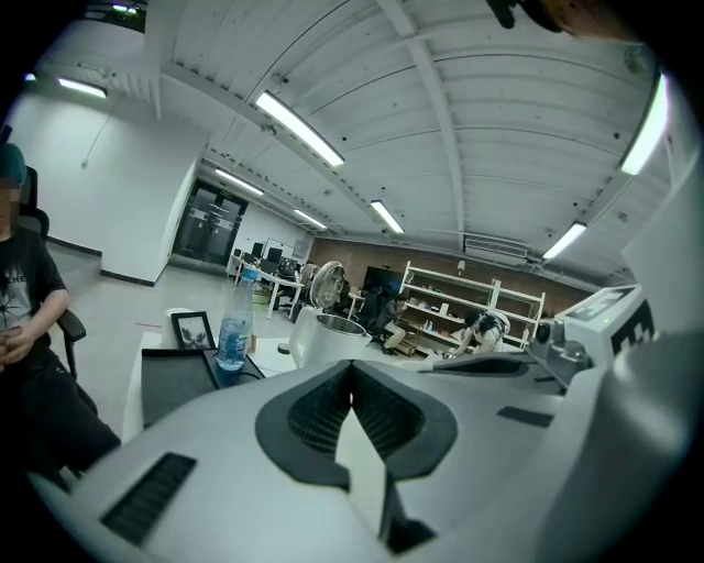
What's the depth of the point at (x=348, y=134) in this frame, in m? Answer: 1.709 metres
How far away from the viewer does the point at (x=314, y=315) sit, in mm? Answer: 406 millimetres
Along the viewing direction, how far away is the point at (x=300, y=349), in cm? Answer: 40.0 centimetres
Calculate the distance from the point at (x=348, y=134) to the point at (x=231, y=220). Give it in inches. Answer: 173.0 inches
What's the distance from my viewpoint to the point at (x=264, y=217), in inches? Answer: 181.3 inches
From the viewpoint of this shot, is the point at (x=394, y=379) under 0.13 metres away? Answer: Yes
